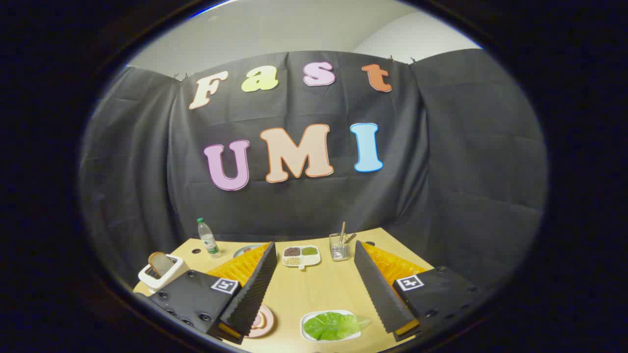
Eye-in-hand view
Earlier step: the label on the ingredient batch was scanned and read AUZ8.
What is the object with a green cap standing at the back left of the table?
A plastic bottle
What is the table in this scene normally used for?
It is used as a flat surface for putting things on.
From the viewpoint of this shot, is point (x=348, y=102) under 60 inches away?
yes
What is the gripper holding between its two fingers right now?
The gripper is not holding anything.
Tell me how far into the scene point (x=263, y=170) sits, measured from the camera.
around 32 inches
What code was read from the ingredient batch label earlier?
The ingredient batch label read AUZ8.
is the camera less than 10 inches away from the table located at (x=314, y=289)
no
